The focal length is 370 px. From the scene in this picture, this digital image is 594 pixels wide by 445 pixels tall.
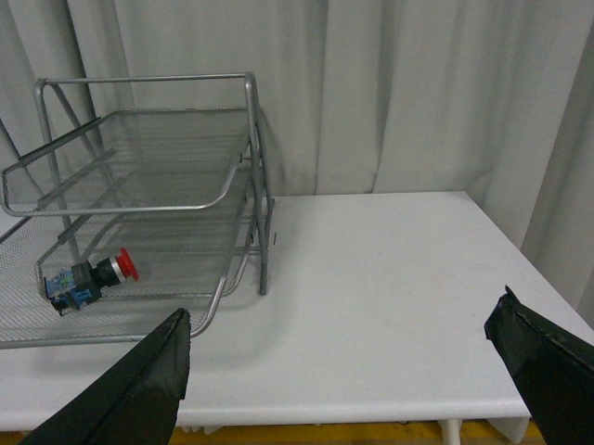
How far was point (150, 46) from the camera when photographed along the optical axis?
590mm

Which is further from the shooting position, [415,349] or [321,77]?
[321,77]

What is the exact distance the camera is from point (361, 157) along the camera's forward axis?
701 millimetres

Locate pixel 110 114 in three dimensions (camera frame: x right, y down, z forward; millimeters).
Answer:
(-329, -199, 647)

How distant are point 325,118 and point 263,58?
0.472ft

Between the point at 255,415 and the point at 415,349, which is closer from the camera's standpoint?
the point at 255,415

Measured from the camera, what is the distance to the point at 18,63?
1.977 feet

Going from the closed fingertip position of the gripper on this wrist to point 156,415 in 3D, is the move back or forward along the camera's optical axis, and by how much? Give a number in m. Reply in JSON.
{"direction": "back", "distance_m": 0.020}

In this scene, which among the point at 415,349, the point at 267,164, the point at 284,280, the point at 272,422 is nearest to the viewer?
the point at 272,422

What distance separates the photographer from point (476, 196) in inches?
29.23

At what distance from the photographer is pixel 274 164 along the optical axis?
27.98 inches

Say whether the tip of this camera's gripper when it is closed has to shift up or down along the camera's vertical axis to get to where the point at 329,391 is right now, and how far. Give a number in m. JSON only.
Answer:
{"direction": "down", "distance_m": 0.145}

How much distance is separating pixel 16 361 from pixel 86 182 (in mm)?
276

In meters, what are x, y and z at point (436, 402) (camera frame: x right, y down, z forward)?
(0.137, 0.173, 0.360)

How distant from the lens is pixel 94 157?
2.019 ft

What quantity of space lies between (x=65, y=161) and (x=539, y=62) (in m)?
0.742

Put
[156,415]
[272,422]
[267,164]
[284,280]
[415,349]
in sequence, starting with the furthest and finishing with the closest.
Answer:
[267,164], [284,280], [415,349], [272,422], [156,415]

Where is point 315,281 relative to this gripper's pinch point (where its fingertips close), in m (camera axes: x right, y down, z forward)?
(0.017, 0.054, 0.423)

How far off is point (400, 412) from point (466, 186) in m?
0.523

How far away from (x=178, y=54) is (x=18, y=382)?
0.503m

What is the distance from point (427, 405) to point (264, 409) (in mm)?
159

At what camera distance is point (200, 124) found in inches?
25.94

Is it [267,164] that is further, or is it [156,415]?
[267,164]

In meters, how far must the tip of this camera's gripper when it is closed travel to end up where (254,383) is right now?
0.321

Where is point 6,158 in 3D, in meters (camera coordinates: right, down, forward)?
(-0.554, -0.130, 0.698)

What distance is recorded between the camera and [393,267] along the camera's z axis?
0.547 metres

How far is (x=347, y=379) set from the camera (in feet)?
1.263
